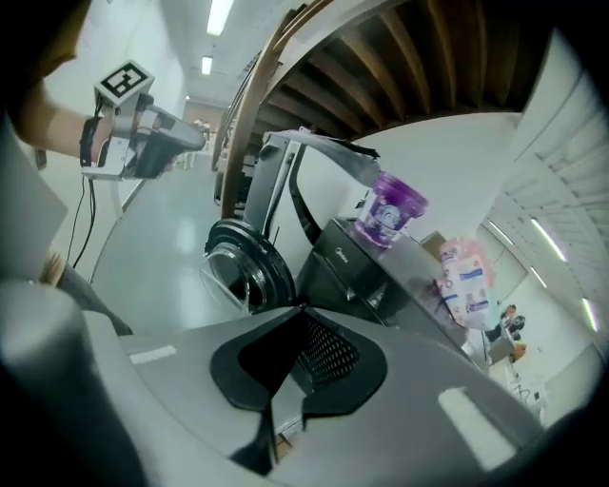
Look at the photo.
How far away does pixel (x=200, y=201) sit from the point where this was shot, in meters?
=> Somewhere near 1.659 m.
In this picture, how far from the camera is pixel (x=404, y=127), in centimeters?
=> 115.7 cm or so.
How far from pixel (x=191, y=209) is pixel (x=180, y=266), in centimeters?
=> Straight line: 90.0 cm.
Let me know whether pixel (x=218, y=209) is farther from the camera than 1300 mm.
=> yep
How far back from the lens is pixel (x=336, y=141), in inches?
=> Roughly 24.6 in.
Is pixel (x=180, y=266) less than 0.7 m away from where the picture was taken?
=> nope
